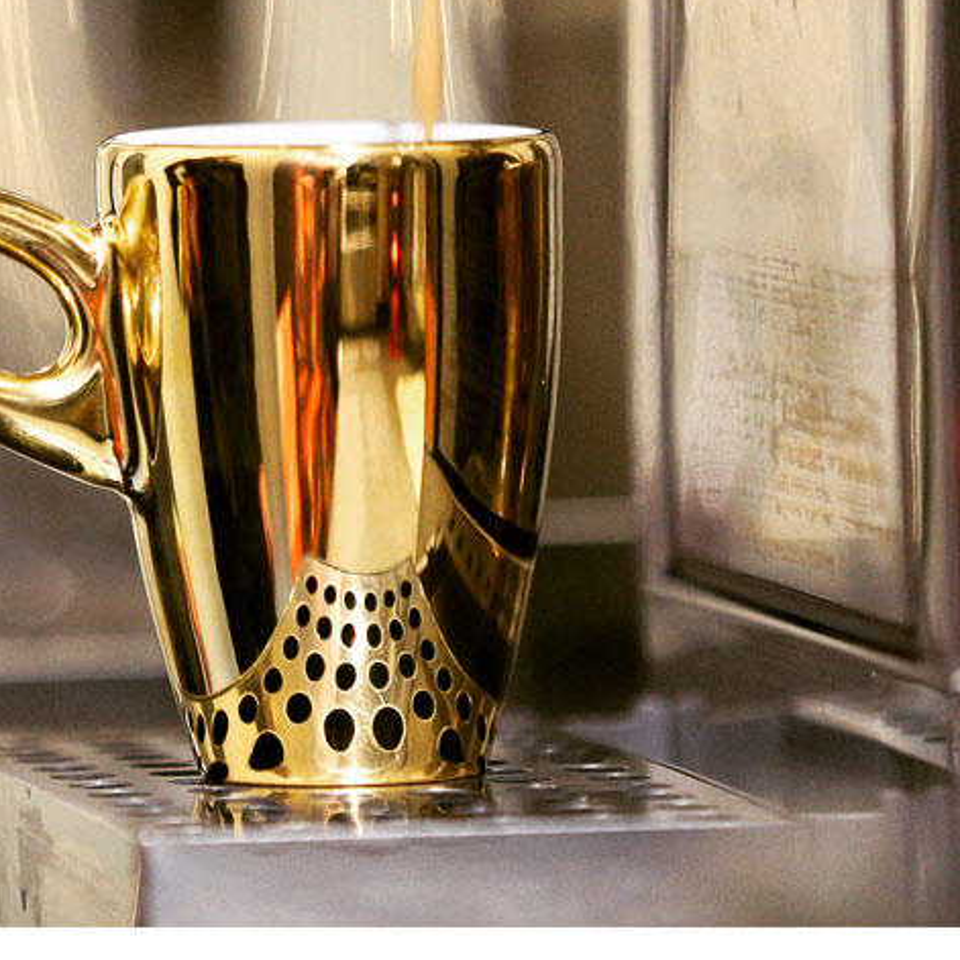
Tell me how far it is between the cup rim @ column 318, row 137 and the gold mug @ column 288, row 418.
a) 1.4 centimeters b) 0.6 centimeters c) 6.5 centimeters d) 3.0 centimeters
c) 6.5 centimeters
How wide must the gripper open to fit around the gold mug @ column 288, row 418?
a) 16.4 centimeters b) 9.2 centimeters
b) 9.2 centimeters
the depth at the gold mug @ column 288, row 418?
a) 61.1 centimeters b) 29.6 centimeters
a) 61.1 centimeters
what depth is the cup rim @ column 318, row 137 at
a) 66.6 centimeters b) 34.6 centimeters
a) 66.6 centimeters
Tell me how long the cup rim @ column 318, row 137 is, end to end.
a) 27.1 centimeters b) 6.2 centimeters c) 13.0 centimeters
b) 6.2 centimeters
